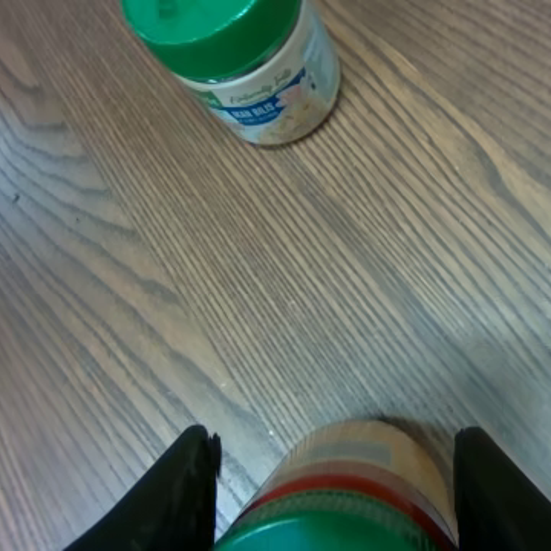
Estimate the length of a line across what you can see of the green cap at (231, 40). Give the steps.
True size: about 5.2 cm
Edges: (143, 40), (283, 40)
Size in the image = 283 - 143 = 140 px
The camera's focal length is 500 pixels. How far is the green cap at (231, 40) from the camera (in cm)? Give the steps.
Depth = focal length * true size / size in the image = 500 * 5.2 / 140 = 18.6 cm
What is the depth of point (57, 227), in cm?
28.4
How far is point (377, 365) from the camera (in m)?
0.218
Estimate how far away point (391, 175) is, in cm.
23.6
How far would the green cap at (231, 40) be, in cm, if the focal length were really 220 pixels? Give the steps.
Depth = focal length * true size / size in the image = 220 * 5.2 / 140 = 8.2 cm
